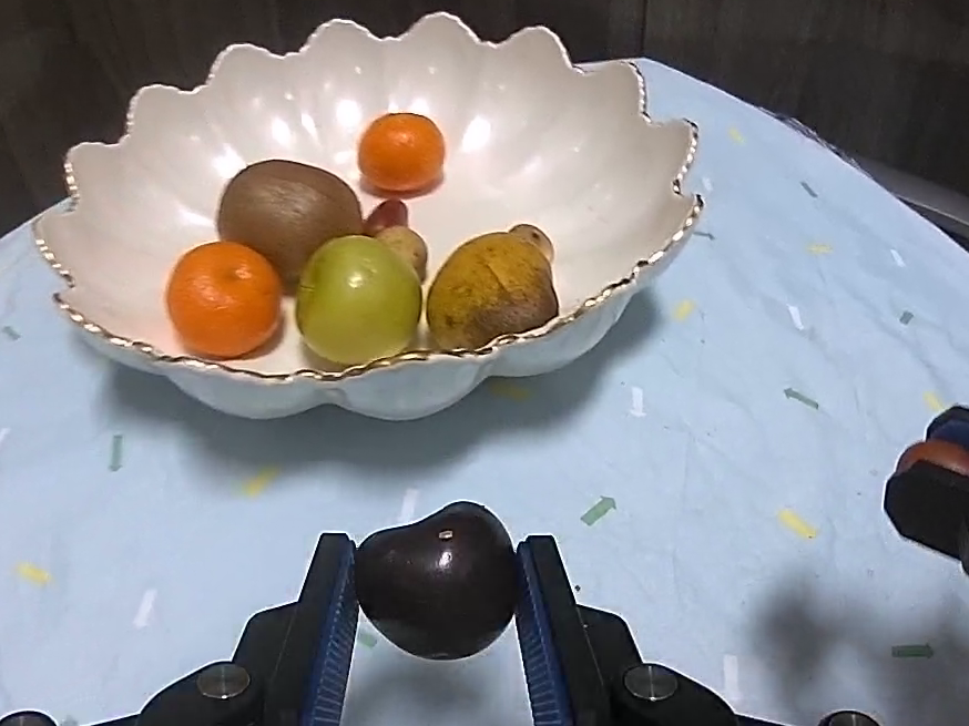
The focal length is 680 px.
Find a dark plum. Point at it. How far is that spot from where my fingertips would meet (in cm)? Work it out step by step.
Where the fingertips would meet: at (434, 561), depth ~ 13.1 cm
Dark plum: at (439, 596), depth ~ 11.0 cm
Ahead = object depth - fingertip depth = 11.0 - 13.1 = -2.1 cm
Right of the fingertips ~ 0.1 cm
Down from the fingertips ~ 0.1 cm
Total distance = sqrt(ahead**2 + right**2 + down**2) = sqrt((-2.1)**2 + 0.1**2 + 0.1**2) = 2.1 cm
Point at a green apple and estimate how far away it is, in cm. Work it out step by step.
Pixel: (358, 300)
Edges: (295, 313), (422, 286)
Size in pixels = sqrt((422 - 295)**2 + (313 - 286)**2) = 130 px
Real size ~ 4.7 cm
Depth = focal length * real size / size in pixels = 680 * 4.7 / 130 = 24.6 cm
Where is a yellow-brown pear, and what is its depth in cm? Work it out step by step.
Pixel: (491, 292)
Edges: (425, 305), (553, 275)
Size in pixels = sqrt((553 - 425)**2 + (305 - 275)**2) = 131 px
Real size ~ 4.6 cm
Depth = focal length * real size / size in pixels = 680 * 4.6 / 131 = 23.9 cm
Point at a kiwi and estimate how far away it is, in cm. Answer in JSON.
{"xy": [289, 206], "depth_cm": 26.5}
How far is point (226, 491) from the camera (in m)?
0.234
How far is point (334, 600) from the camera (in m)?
0.100
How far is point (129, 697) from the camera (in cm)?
17.9
